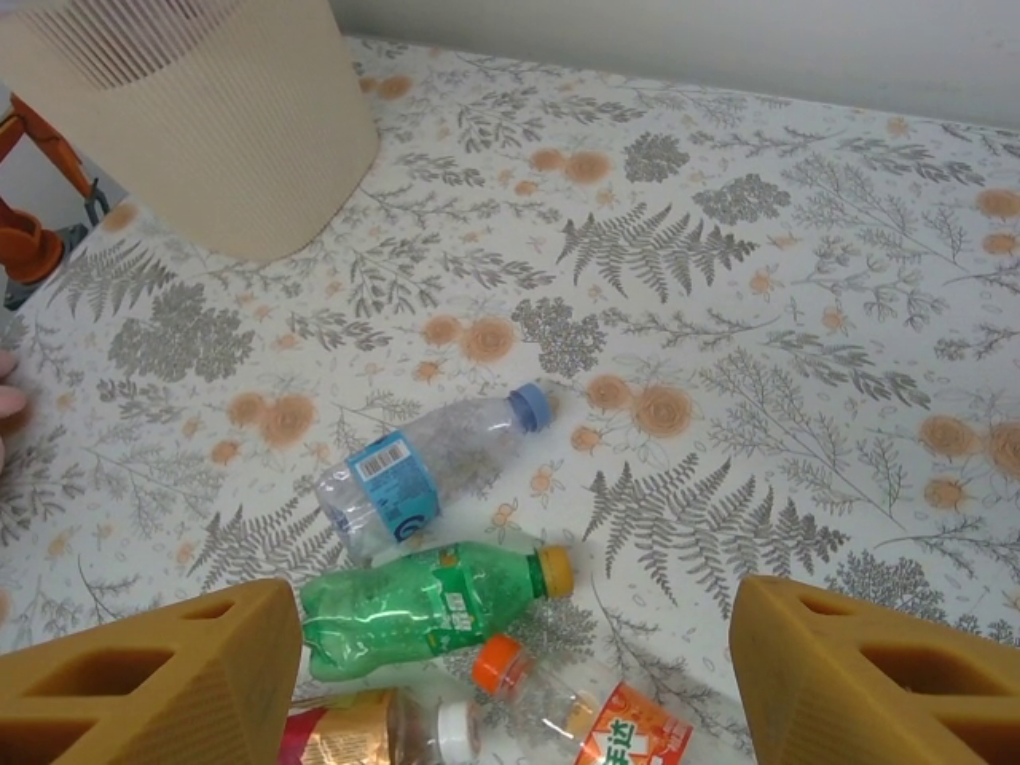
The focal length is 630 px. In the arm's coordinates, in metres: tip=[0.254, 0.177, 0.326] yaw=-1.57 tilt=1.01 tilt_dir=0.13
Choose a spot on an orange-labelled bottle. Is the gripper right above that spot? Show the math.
Orange-labelled bottle: pixel (590, 719)
Where the gripper would land: (621, 709)
Offset right in the picture ≈ -0.017 m
Offset up in the picture ≈ -0.004 m
Picture right, in the arm's axes = (cos(yaw), sin(yaw)) = (cos(-1.57), sin(-1.57)) = (0.001, -1.000)
Picture up, in the arm's axes = (-sin(yaw), cos(yaw)) = (1.000, 0.001)
Move = offset right × picture right + offset up × picture up = -0.017 × (0.001, -1.000) + (-0.004) × (1.000, 0.001) = (-0.004, 0.017) m
New position = tip + move = (0.254, 0.177) + (-0.004, 0.017) = (0.250, 0.194) m
Length of the move = √((-0.004)² + 0.017²) = 0.017 m
Lined up (within 0.02 m)? 0.017 < 0.02, so yes
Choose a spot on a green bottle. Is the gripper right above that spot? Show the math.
Green bottle: pixel (432, 603)
Where the gripper would land: (621, 709)
Offset right in the picture ≈ -0.101 m
Offset up in the picture ≈ 0.055 m
Picture right, in the arm's axes = (cos(yaw), sin(yaw)) = (cos(-1.57), sin(-1.57)) = (0.001, -1.000)
Picture up, in the arm's axes = (-sin(yaw), cos(yaw)) = (1.000, 0.001)
Move = offset right × picture right + offset up × picture up = -0.101 × (0.001, -1.000) + 0.055 × (1.000, 0.001) = (0.055, 0.101) m
New position = tip + move = (0.254, 0.177) + (0.055, 0.101) = (0.309, 0.278) m
Length of the move = √(0.055² + 0.101²) = 0.115 m
Lined up (within 0.02 m)? 0.115 ≥ 0.02, so no
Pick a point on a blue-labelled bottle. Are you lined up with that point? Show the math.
Blue-labelled bottle: pixel (416, 469)
Where the gripper would land: (621, 709)
Offset right in the picture ≈ -0.113 m
Offset up in the picture ≈ 0.133 m
Picture right, in the arm's axes = (cos(yaw), sin(yaw)) = (cos(-1.57), sin(-1.57)) = (0.001, -1.000)
Picture up, in the arm's axes = (-sin(yaw), cos(yaw)) = (1.000, 0.001)
Move = offset right × picture right + offset up × picture up = -0.113 × (0.001, -1.000) + 0.133 × (1.000, 0.001) = (0.133, 0.113) m
New position = tip + move = (0.254, 0.177) + (0.133, 0.113) = (0.387, 0.290) m
Length of the move = √(0.133² + 0.113²) = 0.175 m
Lined up (within 0.02 m)? 0.175 ≥ 0.02, so no
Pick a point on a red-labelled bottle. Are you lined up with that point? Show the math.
Red-labelled bottle: pixel (384, 735)
Where the gripper would land: (621, 709)
Offset right in the picture ≈ -0.123 m
Offset up in the picture ≈ -0.011 m
Picture right, in the arm's axes = (cos(yaw), sin(yaw)) = (cos(-1.57), sin(-1.57)) = (0.001, -1.000)
Picture up, in the arm's axes = (-sin(yaw), cos(yaw)) = (1.000, 0.001)
Move = offset right × picture right + offset up × picture up = -0.123 × (0.001, -1.000) + (-0.011) × (1.000, 0.001) = (-0.011, 0.123) m
New position = tip + move = (0.254, 0.177) + (-0.011, 0.123) = (0.243, 0.300) m
Length of the move = √((-0.011)² + 0.123²) = 0.123 m
Lined up (within 0.02 m)? 0.123 ≥ 0.02, so no
